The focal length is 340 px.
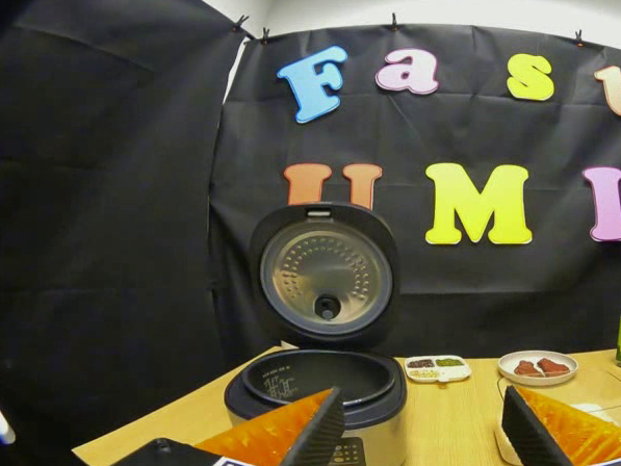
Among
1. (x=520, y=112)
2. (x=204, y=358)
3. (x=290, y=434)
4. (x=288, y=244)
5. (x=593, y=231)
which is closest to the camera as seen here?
(x=290, y=434)

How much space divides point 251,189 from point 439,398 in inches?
35.77

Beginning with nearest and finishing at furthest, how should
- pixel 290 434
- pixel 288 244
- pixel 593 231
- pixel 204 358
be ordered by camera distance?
1. pixel 290 434
2. pixel 288 244
3. pixel 593 231
4. pixel 204 358

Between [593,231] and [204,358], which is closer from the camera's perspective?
[593,231]

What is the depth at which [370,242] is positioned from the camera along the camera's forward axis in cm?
45.6

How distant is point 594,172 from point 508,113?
358 millimetres

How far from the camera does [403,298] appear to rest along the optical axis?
0.940 m

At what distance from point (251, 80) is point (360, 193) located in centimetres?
71.2

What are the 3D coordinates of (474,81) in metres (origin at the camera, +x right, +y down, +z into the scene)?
(0.502, -0.603, 0.923)

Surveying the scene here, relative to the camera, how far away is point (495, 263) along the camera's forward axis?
85.9 cm

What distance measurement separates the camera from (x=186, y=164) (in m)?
1.060

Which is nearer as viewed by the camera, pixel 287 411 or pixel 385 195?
pixel 287 411

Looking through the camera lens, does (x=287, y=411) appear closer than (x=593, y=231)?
Yes

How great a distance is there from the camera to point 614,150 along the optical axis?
2.275 ft

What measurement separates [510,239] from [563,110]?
1.801 feet

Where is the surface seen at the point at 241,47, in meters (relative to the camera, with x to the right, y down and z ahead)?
(-0.381, -0.872, 1.205)

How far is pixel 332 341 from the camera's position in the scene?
49.0 cm

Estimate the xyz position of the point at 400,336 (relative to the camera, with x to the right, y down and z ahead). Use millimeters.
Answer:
(257, 354, 926)

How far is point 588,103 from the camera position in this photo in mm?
735

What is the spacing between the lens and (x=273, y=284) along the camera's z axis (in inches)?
20.26

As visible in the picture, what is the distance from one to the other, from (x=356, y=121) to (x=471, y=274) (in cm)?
68.2

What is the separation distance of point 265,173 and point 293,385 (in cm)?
82.3

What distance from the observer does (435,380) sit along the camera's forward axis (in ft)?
2.045
